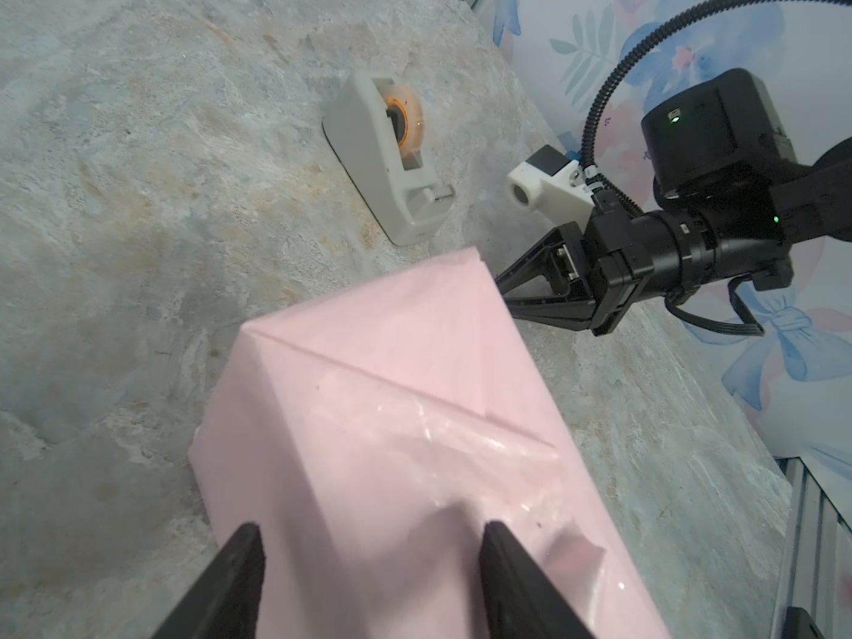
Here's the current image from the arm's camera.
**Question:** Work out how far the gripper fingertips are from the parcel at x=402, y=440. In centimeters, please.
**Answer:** The gap is 2 cm.

